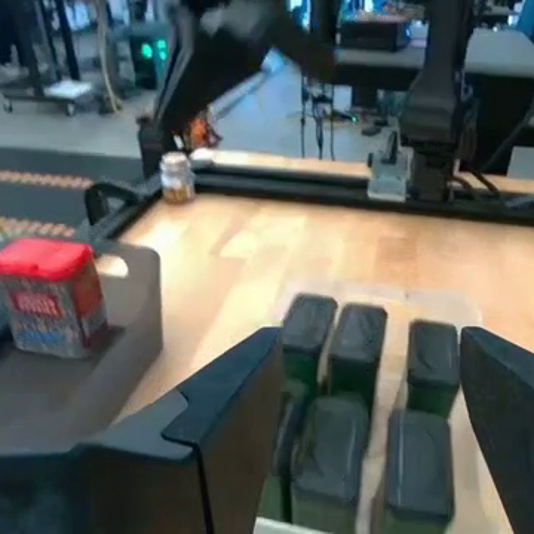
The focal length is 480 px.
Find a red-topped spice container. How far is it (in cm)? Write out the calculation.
Pixel: (43, 267)
Opposite edges: (35, 238), (62, 356)
Size in pixels = sqrt((62 - 35)^2 + (356 - 238)^2) = 121 px
Real size ≈ 9.7 cm
Depth = focal length * real size / size in pixels = 480 * 9.7 / 121 = 38.5 cm
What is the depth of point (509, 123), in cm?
88.5
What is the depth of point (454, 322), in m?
0.455
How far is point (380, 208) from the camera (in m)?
0.651
